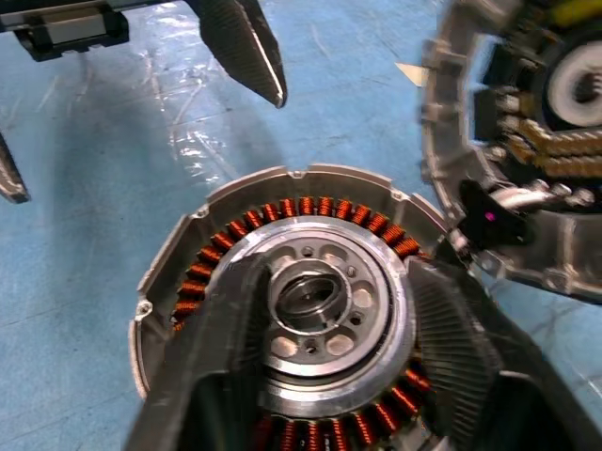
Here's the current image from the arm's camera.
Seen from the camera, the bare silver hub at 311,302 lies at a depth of 102 mm.
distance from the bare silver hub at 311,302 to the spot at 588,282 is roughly 62 mm
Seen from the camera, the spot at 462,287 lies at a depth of 80 mm.
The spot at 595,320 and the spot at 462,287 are 77 mm apart.
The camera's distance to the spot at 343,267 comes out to 104 mm.
